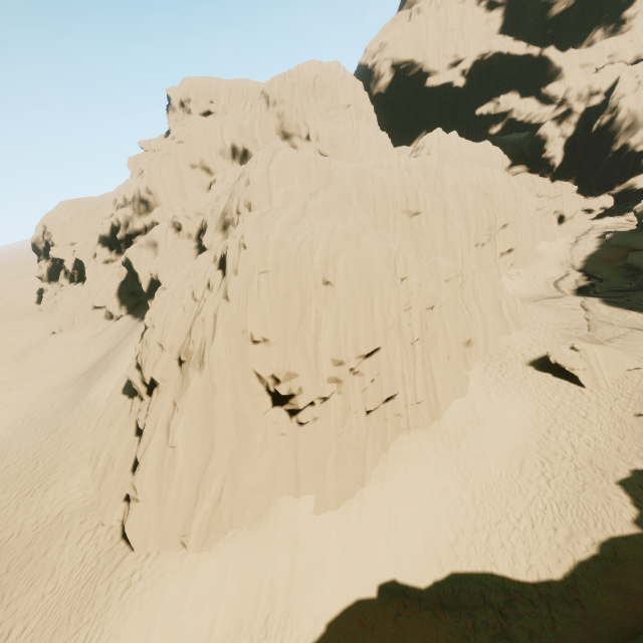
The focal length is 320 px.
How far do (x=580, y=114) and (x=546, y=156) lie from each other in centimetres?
535

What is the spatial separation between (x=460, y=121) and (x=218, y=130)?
3546 cm

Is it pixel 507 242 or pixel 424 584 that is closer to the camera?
pixel 424 584

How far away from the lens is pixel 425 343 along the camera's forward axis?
19391 millimetres

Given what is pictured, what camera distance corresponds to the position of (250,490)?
507 inches

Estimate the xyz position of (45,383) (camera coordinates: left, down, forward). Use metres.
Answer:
(22.20, 4.97, 25.88)

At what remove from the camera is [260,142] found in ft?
125

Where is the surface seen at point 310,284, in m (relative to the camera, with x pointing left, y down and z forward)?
(0.48, -1.65, 14.50)

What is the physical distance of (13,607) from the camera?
37.2ft

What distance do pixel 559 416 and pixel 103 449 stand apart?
24151 millimetres

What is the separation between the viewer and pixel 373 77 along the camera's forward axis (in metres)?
49.4

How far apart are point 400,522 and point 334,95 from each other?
50751mm

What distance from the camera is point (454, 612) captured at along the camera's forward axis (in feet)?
35.6

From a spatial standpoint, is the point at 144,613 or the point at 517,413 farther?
the point at 517,413

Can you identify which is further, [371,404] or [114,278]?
[114,278]

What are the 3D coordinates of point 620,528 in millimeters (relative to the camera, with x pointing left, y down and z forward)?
(-11091, 7698, 11930)

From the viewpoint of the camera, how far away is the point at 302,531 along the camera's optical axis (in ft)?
39.7

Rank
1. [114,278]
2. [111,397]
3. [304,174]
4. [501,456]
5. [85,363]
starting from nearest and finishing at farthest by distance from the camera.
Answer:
[501,456]
[111,397]
[304,174]
[85,363]
[114,278]

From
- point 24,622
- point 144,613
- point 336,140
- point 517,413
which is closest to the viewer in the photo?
point 144,613

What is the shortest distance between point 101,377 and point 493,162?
49.4 metres

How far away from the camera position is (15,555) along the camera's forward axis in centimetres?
1302

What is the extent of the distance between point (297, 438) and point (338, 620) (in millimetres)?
6004

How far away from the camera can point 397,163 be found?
31.3 meters
